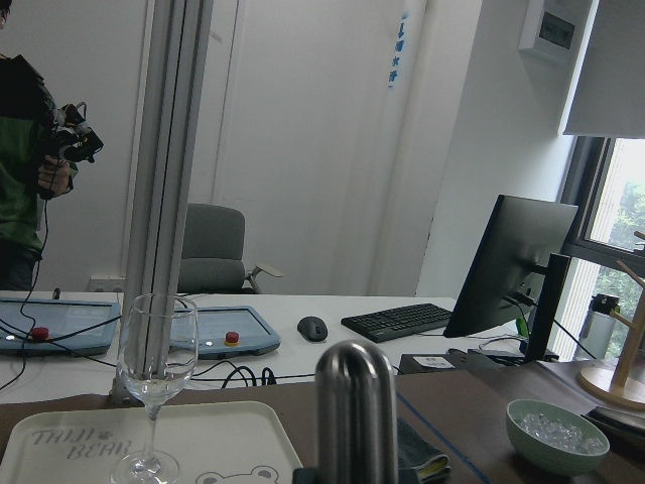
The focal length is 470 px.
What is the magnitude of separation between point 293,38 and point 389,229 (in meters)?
1.179

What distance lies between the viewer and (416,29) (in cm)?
251.1

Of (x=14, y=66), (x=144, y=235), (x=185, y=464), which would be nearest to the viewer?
(x=185, y=464)

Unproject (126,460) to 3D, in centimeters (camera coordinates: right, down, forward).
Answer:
(-21.7, 23.8, 51.7)

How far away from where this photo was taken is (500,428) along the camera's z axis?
0.741m

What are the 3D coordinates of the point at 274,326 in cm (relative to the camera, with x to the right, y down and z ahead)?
(-12.8, 21.6, 124.4)

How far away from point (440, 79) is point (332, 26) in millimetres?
715

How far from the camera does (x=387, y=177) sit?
2.694 meters

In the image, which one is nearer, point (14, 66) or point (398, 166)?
point (14, 66)

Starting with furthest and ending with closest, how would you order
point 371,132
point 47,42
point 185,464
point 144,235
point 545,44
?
point 371,132 > point 545,44 > point 47,42 > point 144,235 > point 185,464

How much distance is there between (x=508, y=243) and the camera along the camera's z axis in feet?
3.290

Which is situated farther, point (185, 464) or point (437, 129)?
point (437, 129)

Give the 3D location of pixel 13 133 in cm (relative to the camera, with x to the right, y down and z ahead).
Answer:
(-90.1, -32.4, 135.9)

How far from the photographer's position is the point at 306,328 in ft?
3.994

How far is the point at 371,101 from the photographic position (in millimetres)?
2845

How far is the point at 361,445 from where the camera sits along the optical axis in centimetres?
11.7

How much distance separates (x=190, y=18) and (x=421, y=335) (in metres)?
1.069

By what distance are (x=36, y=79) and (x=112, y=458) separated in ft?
2.995

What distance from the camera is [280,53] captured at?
8.415 feet

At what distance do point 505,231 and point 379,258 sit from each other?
1.770m

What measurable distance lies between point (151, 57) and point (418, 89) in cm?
222.8

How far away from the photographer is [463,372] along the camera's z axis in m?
0.923
